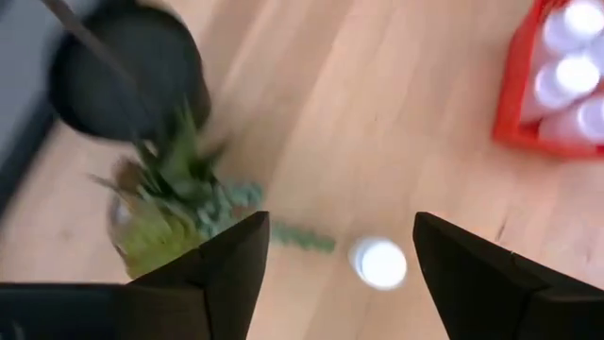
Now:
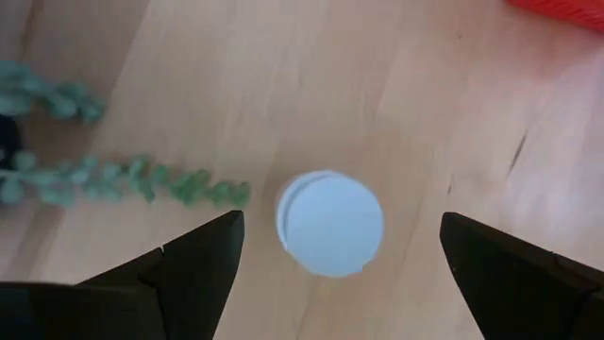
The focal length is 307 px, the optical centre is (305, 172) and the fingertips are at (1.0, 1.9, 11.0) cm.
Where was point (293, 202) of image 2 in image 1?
[364, 255]
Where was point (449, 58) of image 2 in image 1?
[456, 171]
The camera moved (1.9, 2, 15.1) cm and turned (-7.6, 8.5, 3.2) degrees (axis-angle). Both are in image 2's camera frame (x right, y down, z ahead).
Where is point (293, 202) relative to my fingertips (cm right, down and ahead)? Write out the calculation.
Match in image 1: (364, 255)
Lens distortion: small, but the point shifts too little to triangulate reliably
Depth ≈ 10.9 cm
Right of the camera = (x - centre x) * depth / focal length = (293 - 305) * 10.9 / 307 = -0.4 cm
Down from the camera = (y - centre y) * depth / focal length = (202 - 172) * 10.9 / 307 = 1.1 cm
Offset = (right, down, depth) - fingertips = (-0.4, 1.1, 10.9) - (1.0, 1.9, 11.0) = (-1.4, -0.8, -0.1) cm
Between the fingers? yes
